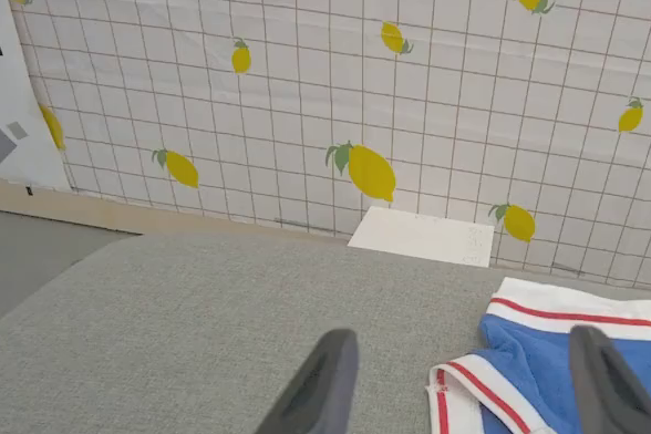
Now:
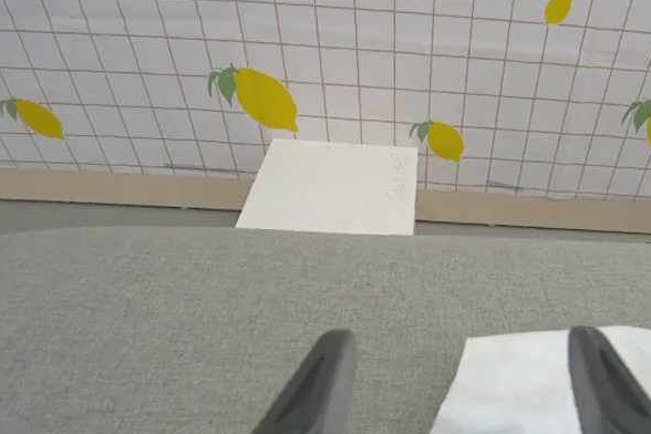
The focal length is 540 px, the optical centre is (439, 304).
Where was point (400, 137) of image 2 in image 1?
[479, 216]
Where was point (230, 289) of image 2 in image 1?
[359, 279]
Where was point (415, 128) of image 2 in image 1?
[494, 209]
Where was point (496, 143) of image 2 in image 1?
[564, 229]
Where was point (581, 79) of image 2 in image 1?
[646, 180]
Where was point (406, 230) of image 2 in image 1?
hidden
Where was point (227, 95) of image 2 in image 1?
[340, 166]
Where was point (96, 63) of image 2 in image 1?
[239, 129]
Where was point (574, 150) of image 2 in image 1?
[635, 242]
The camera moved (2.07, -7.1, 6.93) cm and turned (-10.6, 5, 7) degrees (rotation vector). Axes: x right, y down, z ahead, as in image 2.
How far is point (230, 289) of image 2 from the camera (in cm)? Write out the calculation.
Same point in image 1: (359, 279)
Lens distortion: small
Corrected for the turn = (359, 279) rotated by (10.6, -5, -7) degrees = (299, 189)
Shift in y = 189 - 289 = -100 px
Pixels from centre = 189 - 304 = -115 px
Depth = (focal length × move down - pixels from centre × move ahead) / shift = (540 × (-7.1) - (-115) × 6.93) / (-100) = (-3834 - (-796.95)) / (-100) = -3037.05 / (-100) = 30.4 cm
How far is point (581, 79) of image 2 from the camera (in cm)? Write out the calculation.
Same point in image 1: (646, 180)
Lens distortion: small
Corrected for the turn = (646, 180) rotated by (10.6, -5, -7) degrees = (582, 51)
Shift in y = 51 - 79 = -28 px
Pixels from centre = 51 - 304 = -253 px
Depth = (focal length × move down - pixels from centre × move ahead) / shift = (540 × (-7.1) - (-253) × 6.93) / (-28) = (-3834 - (-1753.29)) / (-28) = -2080.71 / (-28) = 74.3 cm
